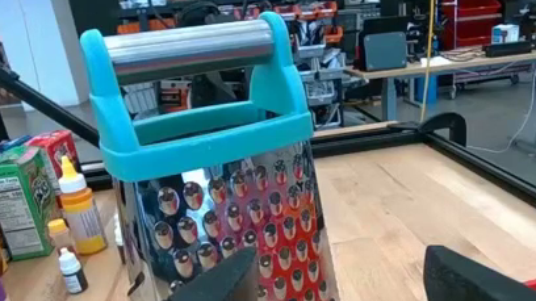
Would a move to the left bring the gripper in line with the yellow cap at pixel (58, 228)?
yes
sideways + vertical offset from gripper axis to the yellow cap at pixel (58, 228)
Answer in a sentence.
To center the yellow cap at pixel (58, 228) on the tool axis, the gripper moves 26.5 cm to the left and 13.8 cm down.
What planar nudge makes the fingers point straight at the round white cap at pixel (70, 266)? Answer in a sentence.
The in-plane displacement between the gripper axis and the round white cap at pixel (70, 266) amounts to 24.2 cm to the left and 16.7 cm down.
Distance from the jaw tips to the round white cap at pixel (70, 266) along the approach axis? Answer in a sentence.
The approach-axis offset between the TCP and the round white cap at pixel (70, 266) is 27.6 cm.
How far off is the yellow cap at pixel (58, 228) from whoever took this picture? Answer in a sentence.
The camera is separated from the yellow cap at pixel (58, 228) by 44.5 cm.
